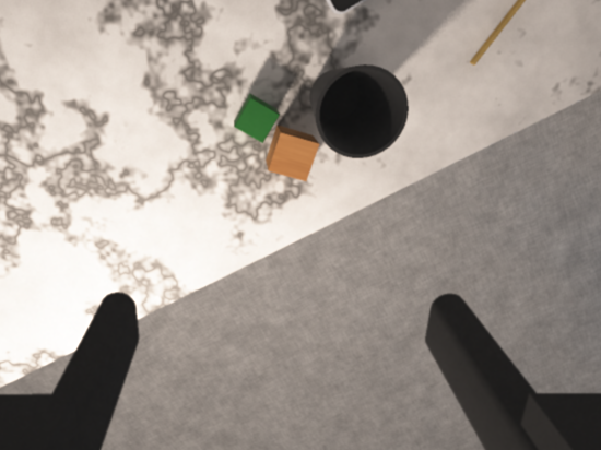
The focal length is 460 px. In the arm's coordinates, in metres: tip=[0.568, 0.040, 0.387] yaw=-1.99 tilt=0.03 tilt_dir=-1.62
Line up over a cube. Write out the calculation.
Cube: at (256, 118)
Spot straight below the gripper: (250, 122)
Gap right in the image ≈ 0.005 m
Gap up in the image ≈ 0.004 m
Image right, in the arm's axes = (cos(yaw), sin(yaw)) = (cos(-1.99), sin(-1.99)) = (-0.407, -0.913)
Image up, in the arm's axes = (-sin(yaw), cos(yaw)) = (0.913, -0.407)
Move = gap right × image right + gap up × image up = 0.005 × (-0.407, -0.913) + 0.004 × (0.913, -0.407) = (0.002, -0.006) m
Target = tip + move = (0.568, 0.040) + (0.002, -0.006) = (0.570, 0.034) m
Length of the move = √(0.002² + (-0.006)²) = 0.006 m
Lined up to begin with (within 0.02 m)? 0.006 < 0.02, so yes
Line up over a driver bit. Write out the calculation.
Driver bit: at (499, 27)
Spot straight below the gripper: (250, 122)
Gap right in the image ≈ 0.226 m
Gap up in the image ≈ 0.085 m
Image right, in the arm's axes = (cos(yaw), sin(yaw)) = (cos(-1.99), sin(-1.99)) = (-0.407, -0.913)
Image up, in the arm's axes = (-sin(yaw), cos(yaw)) = (0.913, -0.407)
Move = gap right × image right + gap up × image up = 0.226 × (-0.407, -0.913) + 0.085 × (0.913, -0.407) = (-0.014, -0.241) m
Target = tip + move = (0.568, 0.040) + (-0.014, -0.241) = (0.554, -0.201) m
Length of the move = √((-0.014)² + (-0.241)²) = 0.241 m
Lined up to begin with (within 0.02 m)? 0.241 ≥ 0.02, so no
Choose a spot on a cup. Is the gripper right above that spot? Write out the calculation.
Cup: at (358, 109)
Spot straight below the gripper: (250, 122)
Gap right in the image ≈ 0.102 m
Gap up in the image ≈ 0.010 m
Image right, in the arm's axes = (cos(yaw), sin(yaw)) = (cos(-1.99), sin(-1.99)) = (-0.407, -0.913)
Image up, in the arm's axes = (-sin(yaw), cos(yaw)) = (0.913, -0.407)
Move = gap right × image right + gap up × image up = 0.102 × (-0.407, -0.913) + 0.010 × (0.913, -0.407) = (-0.032, -0.097) m
Target = tip + move = (0.568, 0.040) + (-0.032, -0.097) = (0.536, -0.057) m
Length of the move = √((-0.032)² + (-0.097)²) = 0.102 m
Lined up (within 0.02 m)? 0.102 ≥ 0.02, so no
